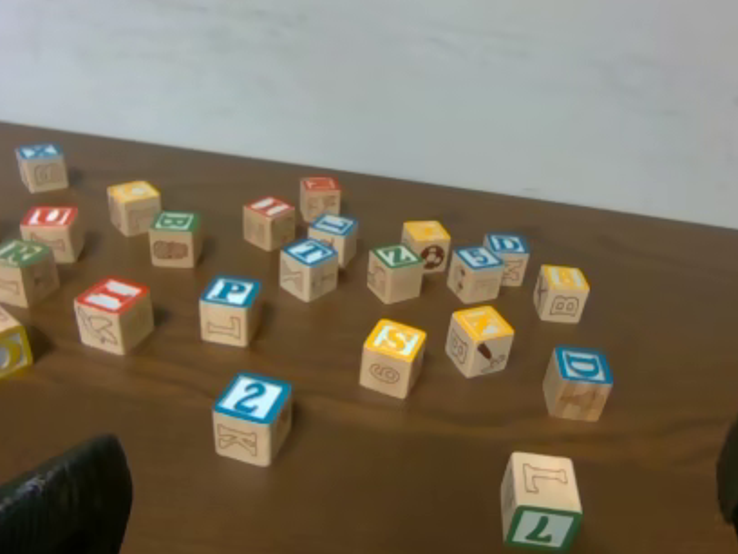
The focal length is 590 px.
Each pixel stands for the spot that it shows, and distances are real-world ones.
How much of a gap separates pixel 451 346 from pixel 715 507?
0.558ft

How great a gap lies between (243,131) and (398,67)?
17.3 cm

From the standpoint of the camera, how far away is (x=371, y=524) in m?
0.275

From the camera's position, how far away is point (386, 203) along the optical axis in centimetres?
56.4

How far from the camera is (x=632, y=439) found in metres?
0.331

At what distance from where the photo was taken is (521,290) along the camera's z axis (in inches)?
17.94

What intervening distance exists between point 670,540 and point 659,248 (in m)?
0.335

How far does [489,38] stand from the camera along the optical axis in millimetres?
534

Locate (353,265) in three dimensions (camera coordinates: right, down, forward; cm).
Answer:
(-1.1, -0.9, 46.6)

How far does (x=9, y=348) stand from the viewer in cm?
33.1

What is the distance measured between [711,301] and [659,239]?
105mm

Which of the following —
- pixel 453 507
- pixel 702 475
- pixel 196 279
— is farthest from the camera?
pixel 196 279

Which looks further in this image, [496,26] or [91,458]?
[496,26]

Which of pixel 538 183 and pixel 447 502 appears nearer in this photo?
pixel 447 502

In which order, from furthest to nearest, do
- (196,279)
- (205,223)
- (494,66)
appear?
(494,66)
(205,223)
(196,279)

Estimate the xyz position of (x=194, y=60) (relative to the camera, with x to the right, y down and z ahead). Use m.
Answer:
(-0.167, -0.209, 0.581)

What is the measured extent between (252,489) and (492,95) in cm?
42.7

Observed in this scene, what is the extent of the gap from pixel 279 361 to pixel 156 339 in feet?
0.256

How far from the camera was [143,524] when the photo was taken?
268 mm

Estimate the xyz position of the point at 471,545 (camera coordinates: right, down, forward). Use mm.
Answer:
(48, 124, 268)

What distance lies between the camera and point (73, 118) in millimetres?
628

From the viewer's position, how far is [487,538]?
0.272 metres

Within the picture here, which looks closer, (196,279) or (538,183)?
(196,279)
